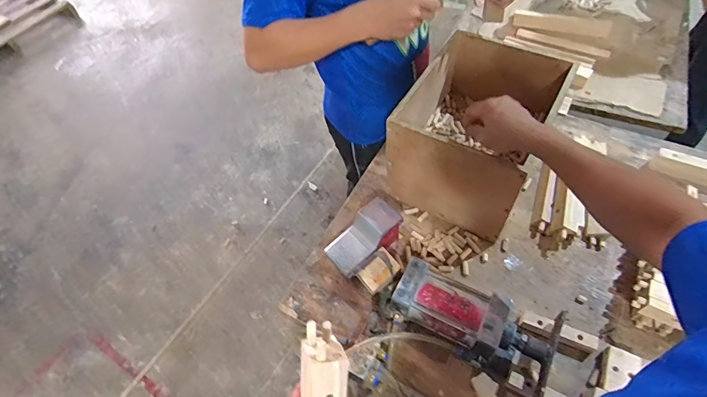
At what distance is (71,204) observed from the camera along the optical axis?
200.9 centimetres

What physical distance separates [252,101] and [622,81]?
6.224 feet

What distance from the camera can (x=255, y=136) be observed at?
7.215 ft

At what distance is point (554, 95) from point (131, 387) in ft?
5.58

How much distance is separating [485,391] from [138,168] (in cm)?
208.2

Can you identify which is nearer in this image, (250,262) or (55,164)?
(250,262)

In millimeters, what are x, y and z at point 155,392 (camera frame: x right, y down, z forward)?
(-742, 725, 1482)

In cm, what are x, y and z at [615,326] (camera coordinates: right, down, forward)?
(47.5, 23.3, 71.9)

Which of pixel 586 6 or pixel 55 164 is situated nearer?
pixel 586 6

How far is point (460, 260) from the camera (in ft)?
2.66

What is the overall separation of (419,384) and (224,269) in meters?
1.29

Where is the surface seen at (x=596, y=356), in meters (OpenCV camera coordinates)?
(0.424, 0.276, 0.691)

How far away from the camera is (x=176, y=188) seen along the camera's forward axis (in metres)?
2.04

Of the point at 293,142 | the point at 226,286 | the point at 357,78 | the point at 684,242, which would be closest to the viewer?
the point at 684,242

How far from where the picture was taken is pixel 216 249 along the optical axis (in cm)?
183.1

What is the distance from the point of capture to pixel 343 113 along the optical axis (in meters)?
1.00

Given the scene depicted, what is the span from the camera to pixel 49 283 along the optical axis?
1.77 meters

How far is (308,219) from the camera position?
1864 mm

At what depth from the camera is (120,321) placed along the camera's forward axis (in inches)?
64.85

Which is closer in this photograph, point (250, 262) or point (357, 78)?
point (357, 78)

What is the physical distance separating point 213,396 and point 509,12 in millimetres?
1624

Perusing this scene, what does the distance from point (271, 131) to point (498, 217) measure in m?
1.70

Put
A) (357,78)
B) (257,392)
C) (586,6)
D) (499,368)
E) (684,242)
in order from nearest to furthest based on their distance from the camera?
1. (684,242)
2. (499,368)
3. (357,78)
4. (586,6)
5. (257,392)
